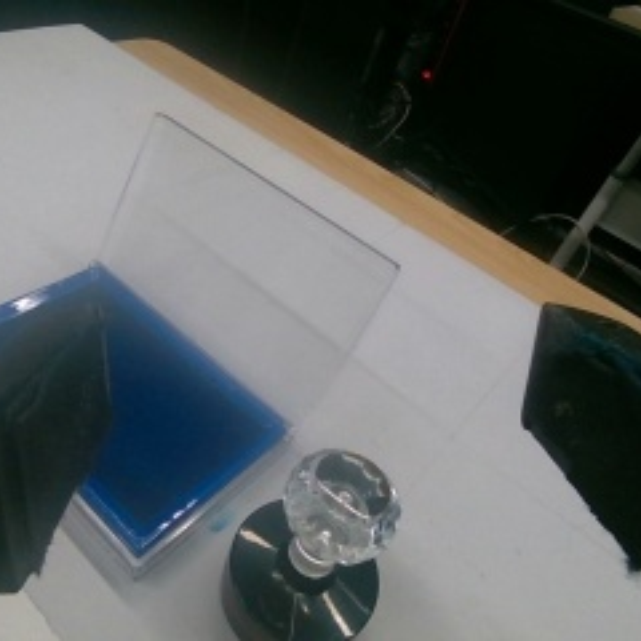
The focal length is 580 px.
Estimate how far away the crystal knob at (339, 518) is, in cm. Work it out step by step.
True size: about 3.2 cm
Endpoints: (316, 452), (356, 563)
Apparent size = sqrt((356 - 316)^2 + (563 - 452)^2) = 118 px
Distance from the camera = focal length * true size / apparent size = 580 * 3.2 / 118 = 15.7 cm
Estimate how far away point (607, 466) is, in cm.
7.9
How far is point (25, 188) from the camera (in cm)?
36.1
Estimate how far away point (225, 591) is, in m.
0.200
